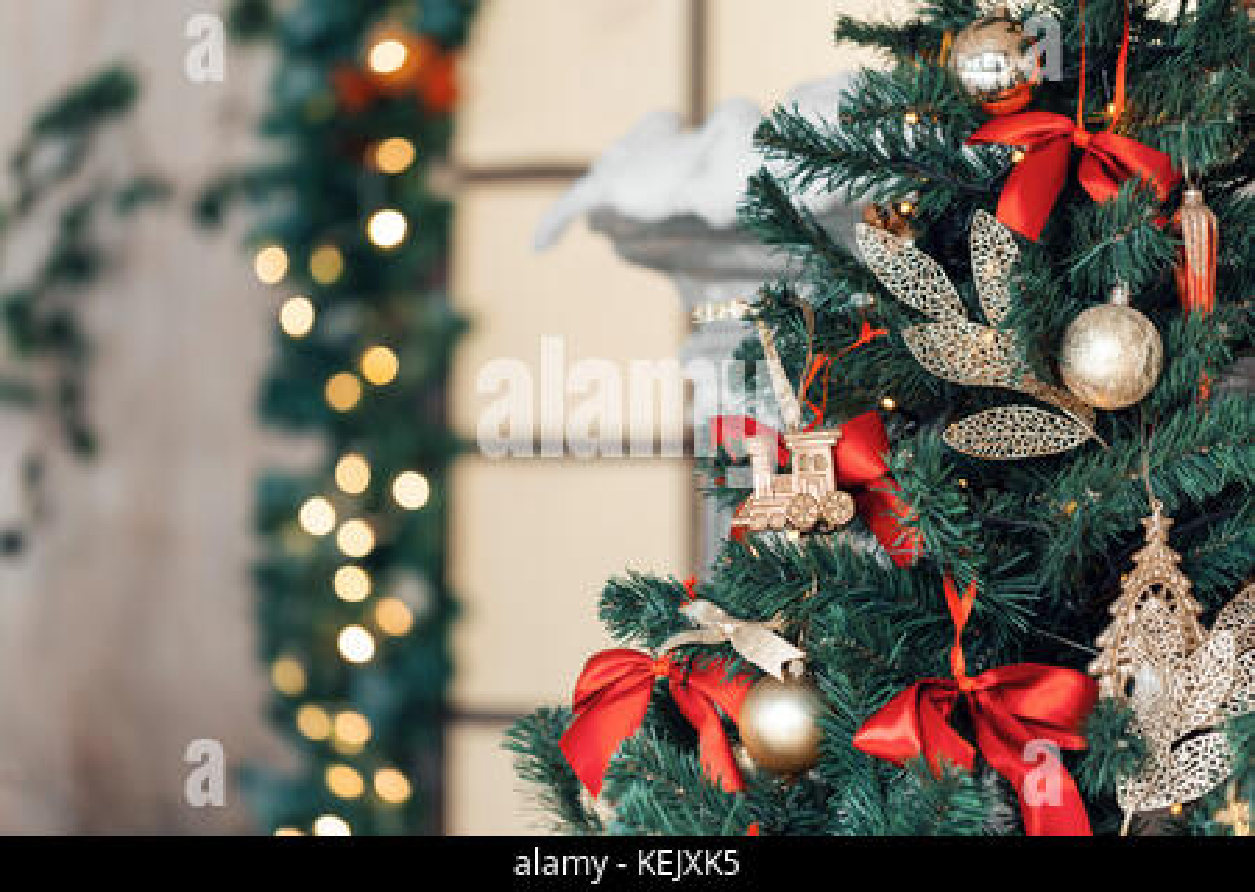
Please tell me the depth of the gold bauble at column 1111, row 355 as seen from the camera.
About 41.5 inches.
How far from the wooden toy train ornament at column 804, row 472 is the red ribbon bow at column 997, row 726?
About 7.1 inches.
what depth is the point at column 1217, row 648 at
About 41.1 inches.
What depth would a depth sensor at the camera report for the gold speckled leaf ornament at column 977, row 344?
About 43.2 inches.
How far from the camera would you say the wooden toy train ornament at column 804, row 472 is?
About 44.3 inches.
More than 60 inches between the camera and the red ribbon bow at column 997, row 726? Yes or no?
No.
